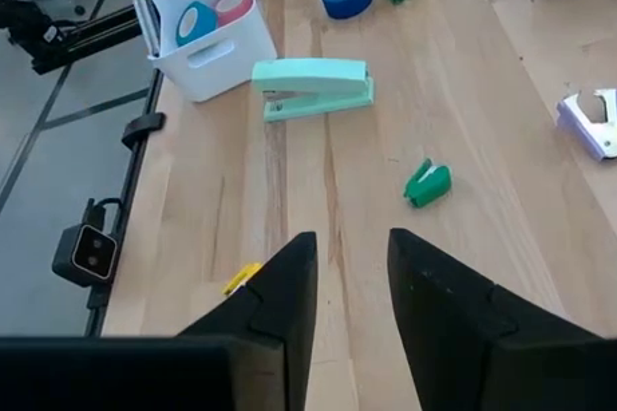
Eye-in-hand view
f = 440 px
Input: For an arm entering from the left edge of the camera's view, which of the purple staple remover at x=597, y=121 or the mint stapler at x=313, y=87 is first in line?
Output: The mint stapler
Input: If someone who confuses left with right were asked to point at the object on the left here, which would they point at, the purple staple remover at x=597, y=121 or the mint stapler at x=313, y=87?
Output: The purple staple remover
